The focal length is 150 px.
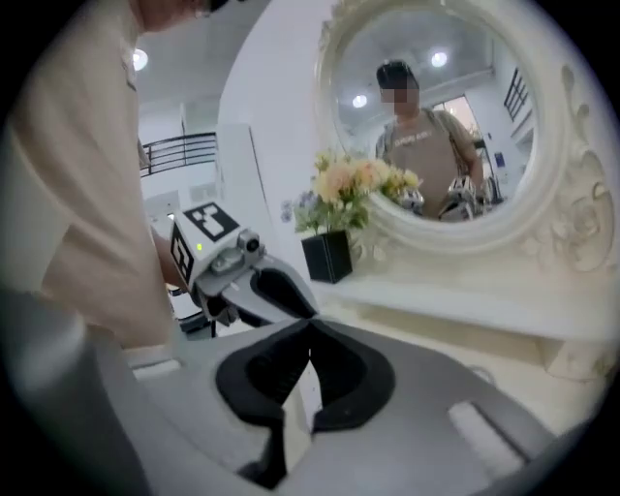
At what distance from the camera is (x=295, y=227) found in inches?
19.02

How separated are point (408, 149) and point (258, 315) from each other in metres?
0.459

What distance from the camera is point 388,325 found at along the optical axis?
26.3 centimetres

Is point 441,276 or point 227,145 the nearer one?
point 441,276

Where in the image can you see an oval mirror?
[455, 127]

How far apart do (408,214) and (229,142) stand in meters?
1.232

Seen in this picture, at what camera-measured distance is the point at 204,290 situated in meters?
0.124

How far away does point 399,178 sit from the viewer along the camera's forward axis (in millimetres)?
341

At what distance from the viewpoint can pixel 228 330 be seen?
401mm

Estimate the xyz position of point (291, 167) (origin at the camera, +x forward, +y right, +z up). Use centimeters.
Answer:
(65.0, -9.2, 37.9)

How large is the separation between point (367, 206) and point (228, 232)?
290 mm

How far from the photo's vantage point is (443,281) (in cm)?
21.9

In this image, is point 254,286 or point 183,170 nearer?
point 254,286

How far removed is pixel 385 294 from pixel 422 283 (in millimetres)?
87

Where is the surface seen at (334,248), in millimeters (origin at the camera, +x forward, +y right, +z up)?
(356, 60, -7)

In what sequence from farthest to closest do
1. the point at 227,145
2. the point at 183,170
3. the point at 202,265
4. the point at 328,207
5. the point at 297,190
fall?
the point at 183,170 > the point at 227,145 > the point at 297,190 > the point at 328,207 > the point at 202,265

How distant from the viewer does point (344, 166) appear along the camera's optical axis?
24.6cm

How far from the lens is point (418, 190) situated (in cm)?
30.2
